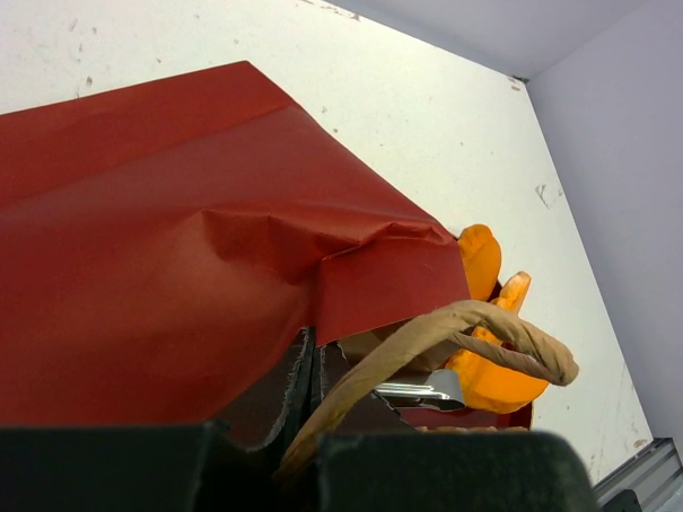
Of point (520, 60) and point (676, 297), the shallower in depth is point (676, 297).
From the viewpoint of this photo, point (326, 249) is 17.6 cm away.
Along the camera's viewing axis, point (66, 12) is 37.6 cm out.
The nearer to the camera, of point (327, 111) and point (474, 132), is point (327, 111).
